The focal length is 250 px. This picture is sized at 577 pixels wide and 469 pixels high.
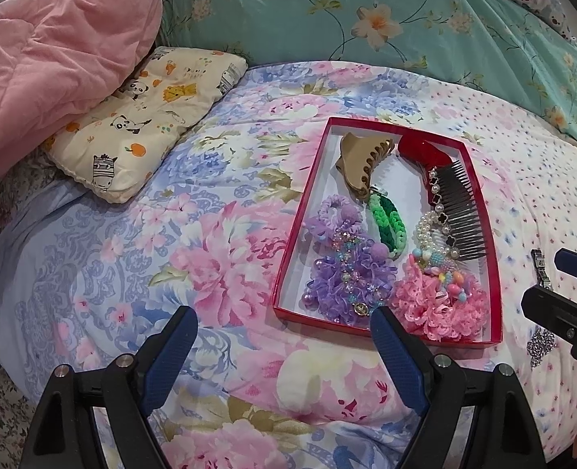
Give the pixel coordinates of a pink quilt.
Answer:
[52,57]

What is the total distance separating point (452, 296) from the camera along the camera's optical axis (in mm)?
176

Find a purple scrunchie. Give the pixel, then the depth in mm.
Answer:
(329,290), 194 mm

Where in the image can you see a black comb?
(461, 214)

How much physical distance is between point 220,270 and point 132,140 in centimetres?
26.4

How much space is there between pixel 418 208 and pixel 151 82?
0.570 metres

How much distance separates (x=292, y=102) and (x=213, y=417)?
1.578ft

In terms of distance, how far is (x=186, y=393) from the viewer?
0.162 m

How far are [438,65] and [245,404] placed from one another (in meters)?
0.655

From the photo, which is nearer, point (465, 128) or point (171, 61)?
point (465, 128)

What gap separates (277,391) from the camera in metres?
0.174

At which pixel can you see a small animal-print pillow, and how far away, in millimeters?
(144, 117), 359 millimeters

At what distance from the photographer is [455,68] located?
370 mm

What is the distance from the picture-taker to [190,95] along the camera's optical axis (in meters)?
0.420

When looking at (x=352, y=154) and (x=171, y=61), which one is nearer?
(x=352, y=154)

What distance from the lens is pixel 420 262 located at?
21.3 centimetres

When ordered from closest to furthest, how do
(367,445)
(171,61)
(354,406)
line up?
(367,445), (354,406), (171,61)

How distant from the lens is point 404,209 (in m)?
0.262

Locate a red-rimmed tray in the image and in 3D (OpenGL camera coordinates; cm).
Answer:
(295,235), at (0.6, -0.1, -23.1)

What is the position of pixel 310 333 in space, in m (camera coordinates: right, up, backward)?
(0.019, -0.083, -0.198)

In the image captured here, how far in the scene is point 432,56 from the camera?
0.367 meters

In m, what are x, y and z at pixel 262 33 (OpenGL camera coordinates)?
(-0.053, 0.445, -0.418)
